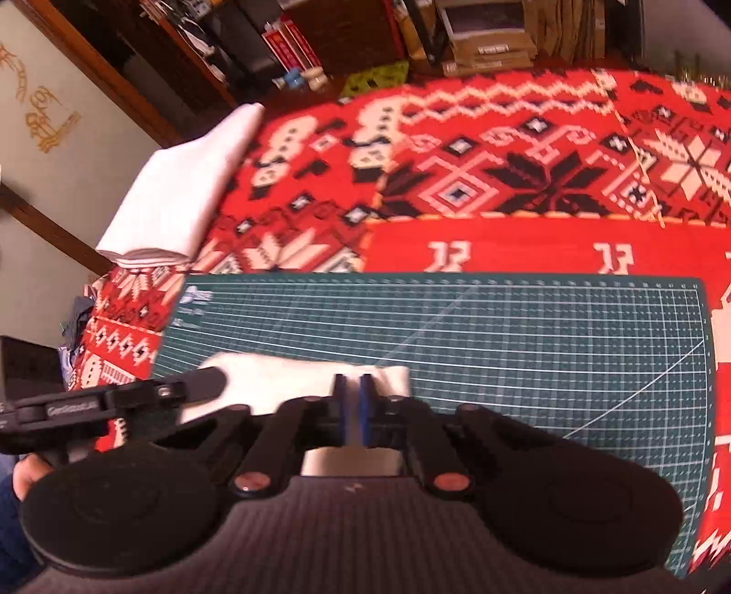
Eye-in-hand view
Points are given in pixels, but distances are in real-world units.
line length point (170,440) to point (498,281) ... 0.189 m
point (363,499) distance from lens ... 0.053 m
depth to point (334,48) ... 1.383 m
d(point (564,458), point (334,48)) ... 1.881 m
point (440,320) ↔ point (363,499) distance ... 0.157 m
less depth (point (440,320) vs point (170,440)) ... point (170,440)
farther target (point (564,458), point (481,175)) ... point (481,175)
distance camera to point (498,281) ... 0.194 m
